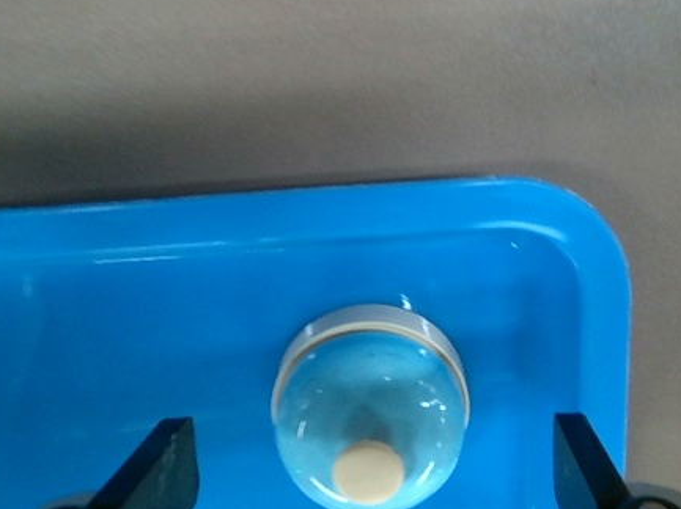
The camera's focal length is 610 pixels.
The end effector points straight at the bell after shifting 0.001 m to the left and 0.000 m up.
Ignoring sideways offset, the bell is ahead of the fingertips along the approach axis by 0.010 m.
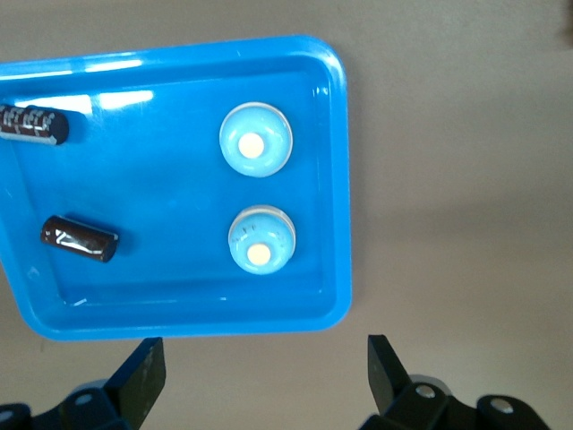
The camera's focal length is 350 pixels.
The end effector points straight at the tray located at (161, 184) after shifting 0.109 m to the left and 0.070 m up.
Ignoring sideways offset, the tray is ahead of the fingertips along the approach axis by 0.176 m.
